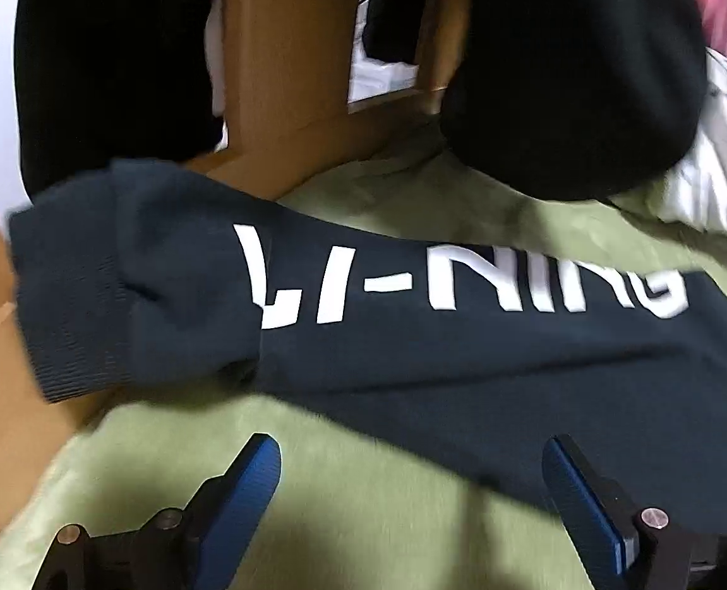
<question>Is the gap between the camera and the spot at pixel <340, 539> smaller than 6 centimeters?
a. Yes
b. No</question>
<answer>b</answer>
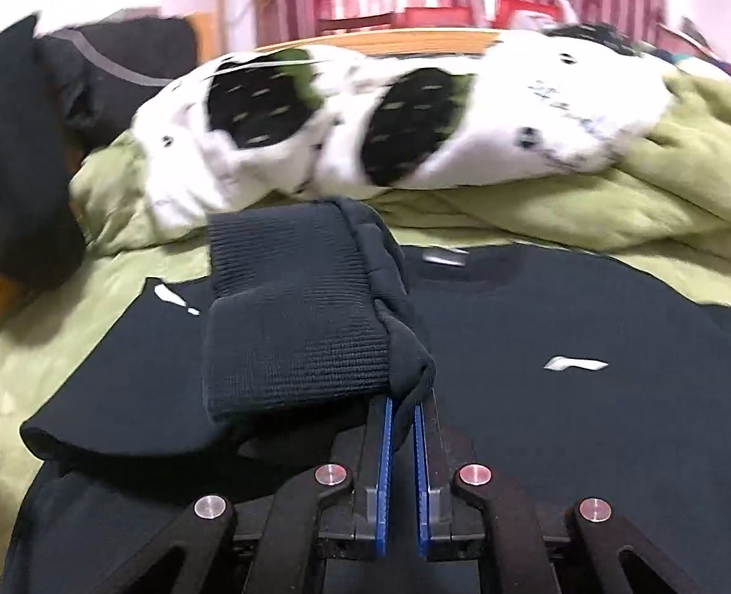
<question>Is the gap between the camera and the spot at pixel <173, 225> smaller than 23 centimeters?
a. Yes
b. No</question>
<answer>b</answer>
